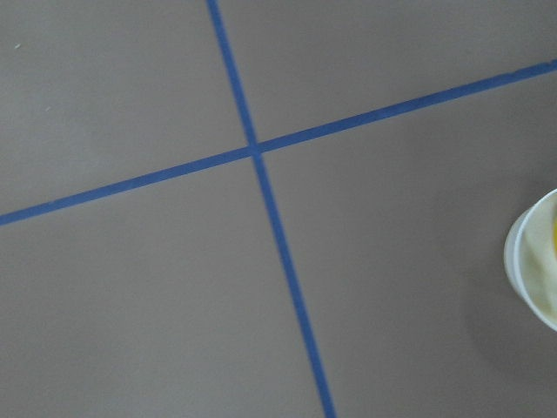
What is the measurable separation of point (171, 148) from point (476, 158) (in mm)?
285

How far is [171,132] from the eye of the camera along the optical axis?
397mm

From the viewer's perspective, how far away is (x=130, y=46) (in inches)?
15.80

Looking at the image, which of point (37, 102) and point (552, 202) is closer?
point (552, 202)

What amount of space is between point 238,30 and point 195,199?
16.8 cm

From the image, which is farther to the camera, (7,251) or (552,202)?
(7,251)

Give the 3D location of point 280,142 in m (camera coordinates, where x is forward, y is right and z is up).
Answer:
(0.385, 0.002, 0.065)

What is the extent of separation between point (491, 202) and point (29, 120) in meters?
0.458

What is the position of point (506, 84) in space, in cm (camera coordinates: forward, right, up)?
(36.0, 20.4, 11.3)

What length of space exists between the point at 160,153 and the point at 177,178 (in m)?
0.030

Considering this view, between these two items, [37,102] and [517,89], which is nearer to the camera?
[517,89]

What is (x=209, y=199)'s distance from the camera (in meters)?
0.392

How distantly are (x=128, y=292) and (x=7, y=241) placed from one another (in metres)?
0.141

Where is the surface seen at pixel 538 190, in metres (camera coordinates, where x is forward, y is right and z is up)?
(0.357, 0.230, 0.018)

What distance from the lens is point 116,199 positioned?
1.323 feet

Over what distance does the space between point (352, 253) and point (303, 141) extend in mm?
115

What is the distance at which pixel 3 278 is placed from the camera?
41.7cm

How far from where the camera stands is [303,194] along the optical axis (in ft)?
1.253

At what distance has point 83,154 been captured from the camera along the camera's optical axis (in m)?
0.408

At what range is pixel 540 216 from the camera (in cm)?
35.6

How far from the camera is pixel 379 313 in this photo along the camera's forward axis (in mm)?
374
